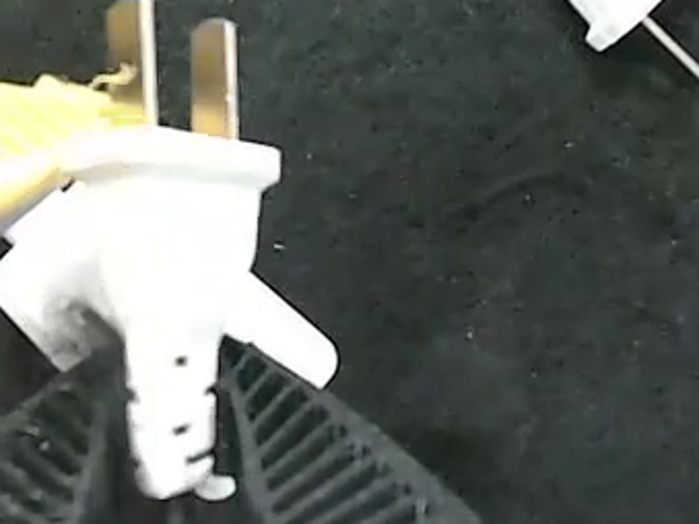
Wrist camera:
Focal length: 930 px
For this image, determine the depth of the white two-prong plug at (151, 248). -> 9.8 centimeters.
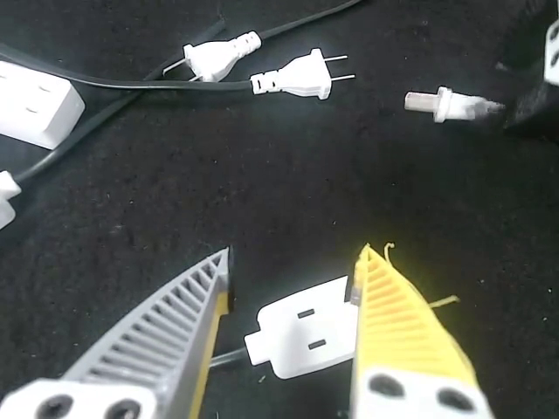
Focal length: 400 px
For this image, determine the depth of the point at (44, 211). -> 17.5 centimeters.
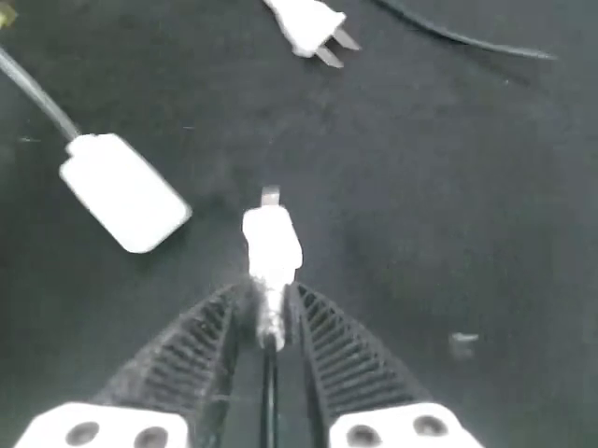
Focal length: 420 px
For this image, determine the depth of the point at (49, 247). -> 19.2 centimeters.
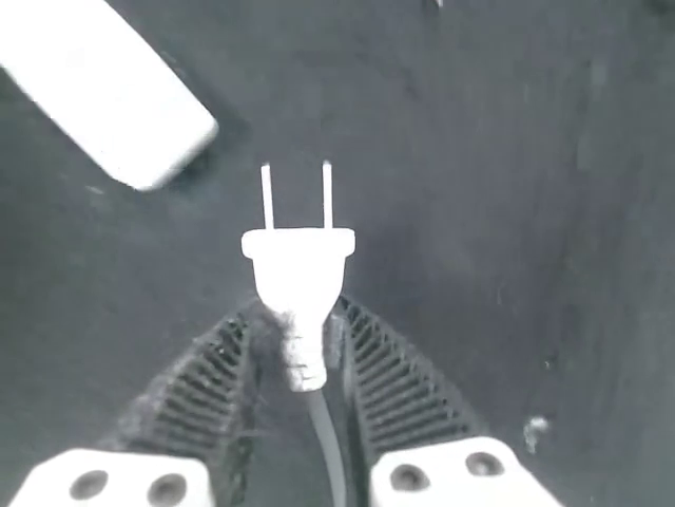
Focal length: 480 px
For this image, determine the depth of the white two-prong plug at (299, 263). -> 10.8 centimeters.
